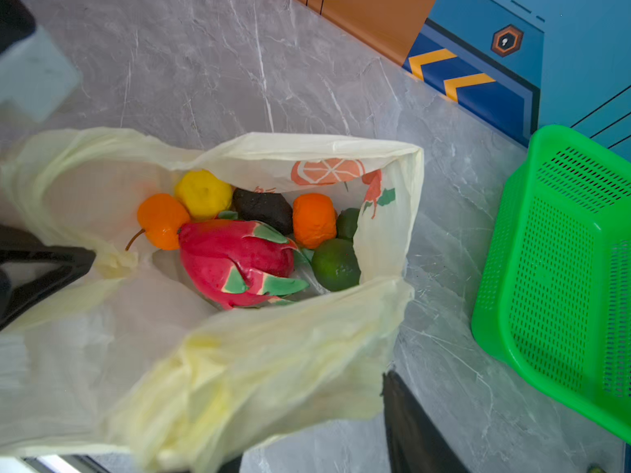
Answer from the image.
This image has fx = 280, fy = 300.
(1) Not the pixel distance, the real one: how far is the yellow fruit @ (204,194) from the dark avocado @ (264,210)? Use a full sentence.
Solution: In the real scene, the yellow fruit @ (204,194) and the dark avocado @ (264,210) are separated by 0.069 metres, point to point.
(2) Are the camera and the pink-red dragon fruit @ (231,263) more than 0.12 metres apart? Yes or no?
Solution: yes
(3) Give the depth of the point at (411,87) relative to the camera. Use a full sentence.
Solution: The image puts the point at (411,87) at a depth of 0.530 metres.
(4) How far does the camera sit from the point at (605,409)? Use a full sentence.
Solution: The point at (605,409) has a depth from the camera of 0.373 metres.
(5) What depth does the camera see the point at (491,373) at? Use a full sentence.
Solution: Looking through the camera, the point at (491,373) is about 0.386 metres away.
(6) Given the dark avocado @ (264,210) and the point at (400,103), return the one closer to the camera. Use a full sentence.
Solution: Out of the dark avocado @ (264,210) and the point at (400,103), closest to the camera is the dark avocado @ (264,210).
